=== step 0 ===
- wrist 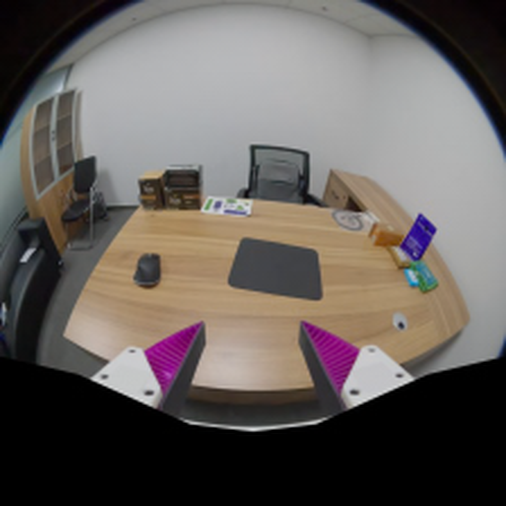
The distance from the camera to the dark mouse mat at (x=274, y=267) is 56.4 cm.
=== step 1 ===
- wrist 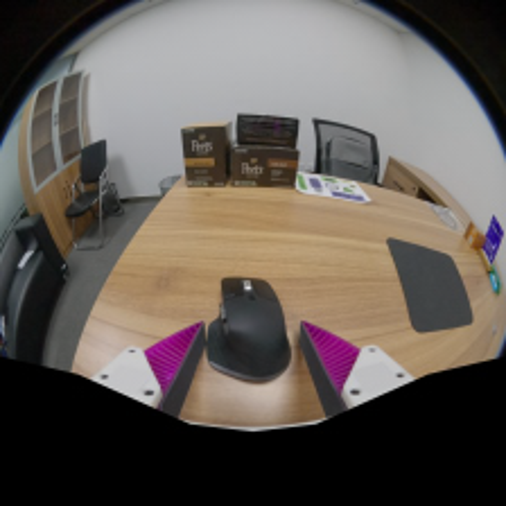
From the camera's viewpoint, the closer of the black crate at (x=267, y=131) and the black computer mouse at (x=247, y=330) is the black computer mouse.
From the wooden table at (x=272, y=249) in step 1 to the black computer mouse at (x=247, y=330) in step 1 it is 15.4 cm.
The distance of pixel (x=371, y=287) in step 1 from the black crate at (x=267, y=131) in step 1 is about 35.4 cm.
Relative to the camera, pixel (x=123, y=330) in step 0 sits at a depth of 35.7 cm.
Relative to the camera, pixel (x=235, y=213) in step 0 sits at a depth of 76.2 cm.
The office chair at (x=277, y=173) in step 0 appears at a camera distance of 115.5 cm.
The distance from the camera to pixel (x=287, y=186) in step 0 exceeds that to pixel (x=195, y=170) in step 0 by 53.4 cm.
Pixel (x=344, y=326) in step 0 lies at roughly 43.6 cm from the camera.
